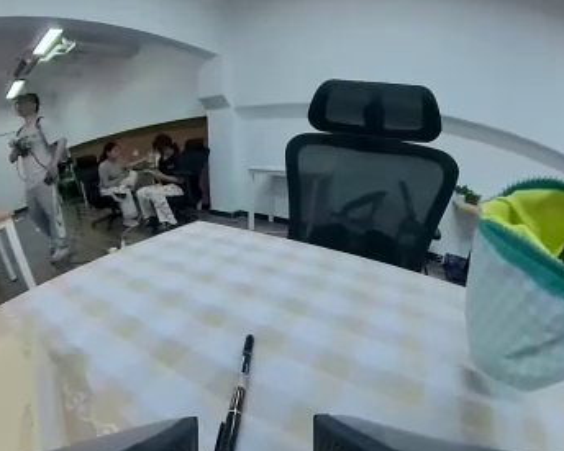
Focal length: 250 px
1. What distance separates the pen at (233,412) from the camera?
0.5 feet
2. I'd like the distance from the camera to the table at (386,314).
1.0 feet
3. Give me the range from the camera to pixel (182,274).
1.2 feet
4. What is the distance between the camera and pixel (186,189)?
9.5 feet
5. Camera distance of pixel (86,250)?
7.7 feet
